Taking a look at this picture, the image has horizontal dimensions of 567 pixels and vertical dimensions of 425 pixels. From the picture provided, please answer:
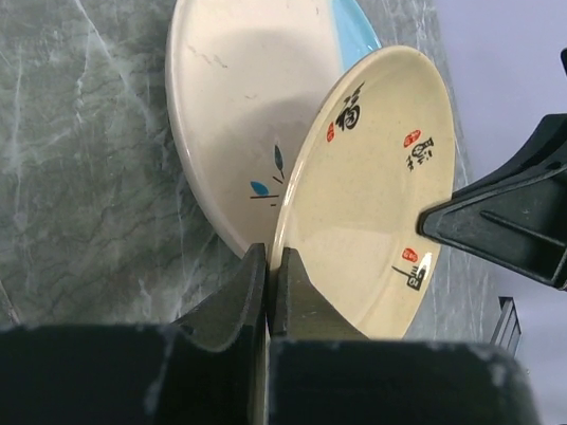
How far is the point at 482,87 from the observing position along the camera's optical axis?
0.607 meters

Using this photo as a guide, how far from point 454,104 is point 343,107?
532 millimetres

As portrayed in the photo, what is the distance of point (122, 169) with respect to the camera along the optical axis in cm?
20.5

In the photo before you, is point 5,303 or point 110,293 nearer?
point 5,303

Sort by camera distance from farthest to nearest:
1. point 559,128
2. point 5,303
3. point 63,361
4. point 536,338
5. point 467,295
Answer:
point 536,338
point 467,295
point 559,128
point 5,303
point 63,361

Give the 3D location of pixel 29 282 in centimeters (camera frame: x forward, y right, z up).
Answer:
(17.1, -10.4, -2.9)

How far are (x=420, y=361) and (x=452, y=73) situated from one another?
68.0 cm

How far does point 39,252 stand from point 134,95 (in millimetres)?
90

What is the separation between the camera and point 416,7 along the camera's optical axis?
516 millimetres

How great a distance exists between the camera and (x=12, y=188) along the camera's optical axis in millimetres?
169

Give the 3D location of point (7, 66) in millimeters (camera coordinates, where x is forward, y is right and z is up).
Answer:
(172, -114, 61)

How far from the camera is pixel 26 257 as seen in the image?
0.561ft

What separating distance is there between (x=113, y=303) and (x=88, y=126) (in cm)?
8.4

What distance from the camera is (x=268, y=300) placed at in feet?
0.309

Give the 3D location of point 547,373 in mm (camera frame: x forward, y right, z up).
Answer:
(722, 471, -288)

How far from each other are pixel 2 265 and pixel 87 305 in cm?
3.8

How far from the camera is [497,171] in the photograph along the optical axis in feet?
0.817

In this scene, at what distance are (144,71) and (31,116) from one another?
0.064m

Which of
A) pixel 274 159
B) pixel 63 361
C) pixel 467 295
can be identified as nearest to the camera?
pixel 63 361

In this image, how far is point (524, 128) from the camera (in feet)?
1.950

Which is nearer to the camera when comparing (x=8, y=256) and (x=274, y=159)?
(x=8, y=256)

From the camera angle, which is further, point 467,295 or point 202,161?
point 467,295

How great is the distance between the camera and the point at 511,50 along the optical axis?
1.862 ft
